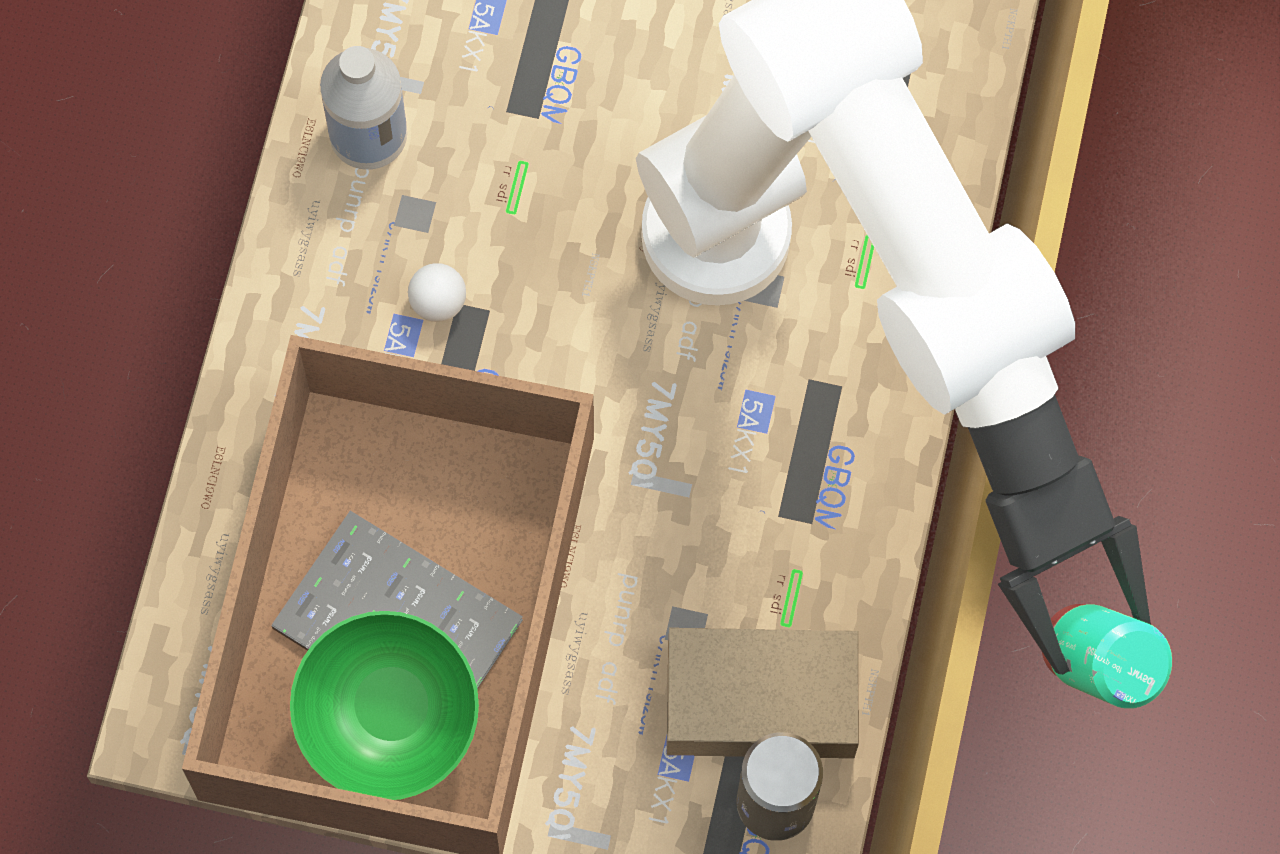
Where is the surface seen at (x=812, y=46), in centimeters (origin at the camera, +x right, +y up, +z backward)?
(12.0, 26.5, -245.7)

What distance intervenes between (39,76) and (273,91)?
0.257m

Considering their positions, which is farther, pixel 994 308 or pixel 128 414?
pixel 128 414

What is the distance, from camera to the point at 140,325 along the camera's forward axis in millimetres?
3761

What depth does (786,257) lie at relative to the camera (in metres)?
3.104

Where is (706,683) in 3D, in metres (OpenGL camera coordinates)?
(0.055, -0.214, -2.935)

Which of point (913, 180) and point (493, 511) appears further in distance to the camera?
point (493, 511)

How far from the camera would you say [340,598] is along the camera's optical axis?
299.7cm

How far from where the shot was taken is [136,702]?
2981mm

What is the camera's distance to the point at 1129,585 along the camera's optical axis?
264.9cm

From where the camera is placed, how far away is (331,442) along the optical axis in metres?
3.052

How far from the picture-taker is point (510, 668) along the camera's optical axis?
2.990 meters

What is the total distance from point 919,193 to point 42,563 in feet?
4.782

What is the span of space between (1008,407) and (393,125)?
2.432 feet

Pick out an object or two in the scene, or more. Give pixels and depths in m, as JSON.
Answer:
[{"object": "jar", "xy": [1111, 655], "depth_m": 2.605}, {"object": "box", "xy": [761, 689], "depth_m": 2.934}]

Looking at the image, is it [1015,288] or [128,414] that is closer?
[1015,288]

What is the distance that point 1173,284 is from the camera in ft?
12.428

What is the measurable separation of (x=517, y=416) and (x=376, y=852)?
0.742 meters
